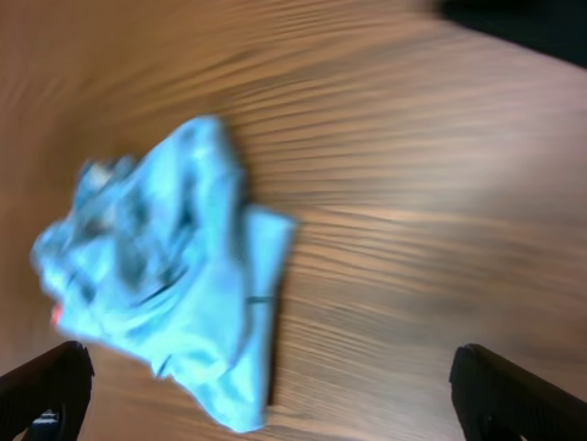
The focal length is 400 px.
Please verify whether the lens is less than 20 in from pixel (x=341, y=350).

Yes

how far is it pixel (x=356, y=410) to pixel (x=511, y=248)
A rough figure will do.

Roughly 6 in in a straight line.

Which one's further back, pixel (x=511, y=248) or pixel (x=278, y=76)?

Pixel (x=278, y=76) is the farther one.

